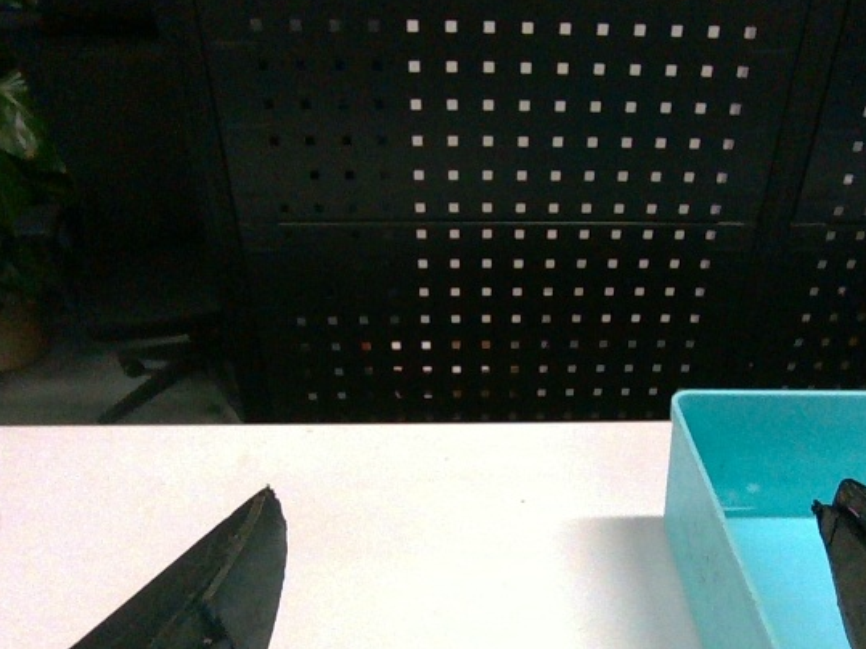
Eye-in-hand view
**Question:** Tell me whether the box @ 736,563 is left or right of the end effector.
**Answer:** Right.

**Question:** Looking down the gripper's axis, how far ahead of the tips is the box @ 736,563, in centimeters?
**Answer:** About 12.9 cm.

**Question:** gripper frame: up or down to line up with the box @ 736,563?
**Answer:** Down.

